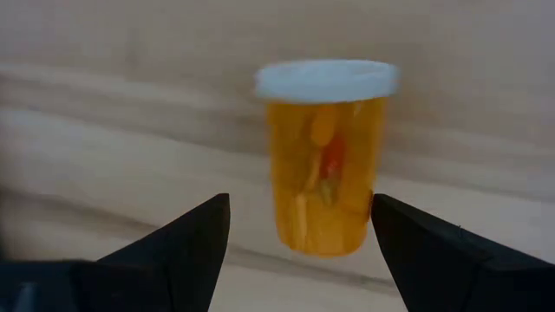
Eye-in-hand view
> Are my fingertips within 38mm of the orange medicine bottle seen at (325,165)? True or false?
True.
